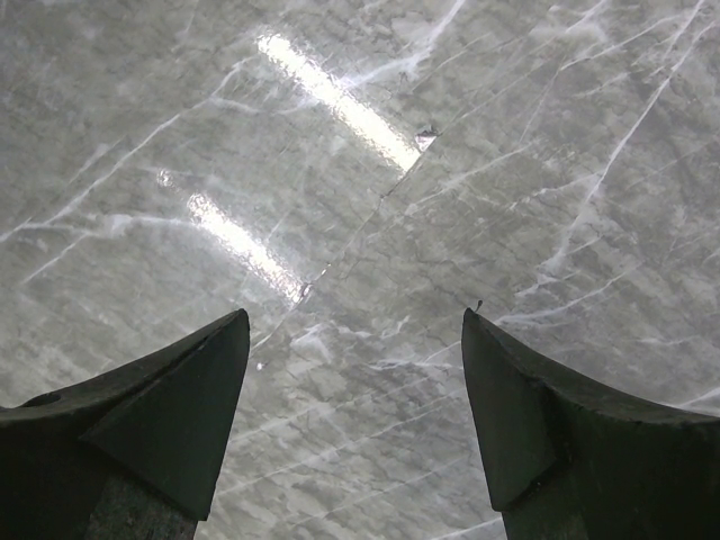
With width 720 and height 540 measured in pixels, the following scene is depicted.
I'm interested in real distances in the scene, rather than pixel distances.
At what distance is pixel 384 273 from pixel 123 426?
0.589 ft

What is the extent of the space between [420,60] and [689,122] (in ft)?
0.448

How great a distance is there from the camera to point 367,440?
259mm

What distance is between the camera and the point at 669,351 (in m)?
0.229

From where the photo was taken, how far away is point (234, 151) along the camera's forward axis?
0.819ft

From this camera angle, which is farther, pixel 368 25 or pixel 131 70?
pixel 131 70

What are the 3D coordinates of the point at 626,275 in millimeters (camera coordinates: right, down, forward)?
(133, 4, 228)

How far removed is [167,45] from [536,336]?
0.262 m

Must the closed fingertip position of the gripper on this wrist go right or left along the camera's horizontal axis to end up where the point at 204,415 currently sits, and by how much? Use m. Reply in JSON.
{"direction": "left", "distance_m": 0.036}

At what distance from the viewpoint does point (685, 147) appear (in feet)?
0.711

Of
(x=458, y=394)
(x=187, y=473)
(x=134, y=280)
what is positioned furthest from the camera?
(x=134, y=280)

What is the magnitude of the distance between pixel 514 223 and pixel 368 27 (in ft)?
0.421

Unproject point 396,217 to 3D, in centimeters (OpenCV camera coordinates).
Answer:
(1.5, -2.7, 24.1)

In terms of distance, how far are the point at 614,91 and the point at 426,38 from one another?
9.8 centimetres

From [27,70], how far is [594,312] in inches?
13.93

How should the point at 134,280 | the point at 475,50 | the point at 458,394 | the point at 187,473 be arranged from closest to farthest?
the point at 187,473 < the point at 475,50 < the point at 458,394 < the point at 134,280

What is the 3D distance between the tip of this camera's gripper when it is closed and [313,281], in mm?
107

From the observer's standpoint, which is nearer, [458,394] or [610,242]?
[610,242]

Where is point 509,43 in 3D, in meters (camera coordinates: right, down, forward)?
(0.071, -0.114, 0.222)

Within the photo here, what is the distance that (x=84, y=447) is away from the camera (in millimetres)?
66

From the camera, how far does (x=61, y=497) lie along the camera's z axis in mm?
63

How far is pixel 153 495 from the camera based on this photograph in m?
0.086

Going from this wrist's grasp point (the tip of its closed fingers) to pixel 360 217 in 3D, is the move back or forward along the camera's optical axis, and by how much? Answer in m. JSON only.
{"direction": "forward", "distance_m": 0.095}

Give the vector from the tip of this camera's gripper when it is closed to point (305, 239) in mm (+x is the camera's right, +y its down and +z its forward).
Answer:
(-30, -35, 101)

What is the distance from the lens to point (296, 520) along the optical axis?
272mm

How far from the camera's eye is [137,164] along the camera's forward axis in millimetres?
259
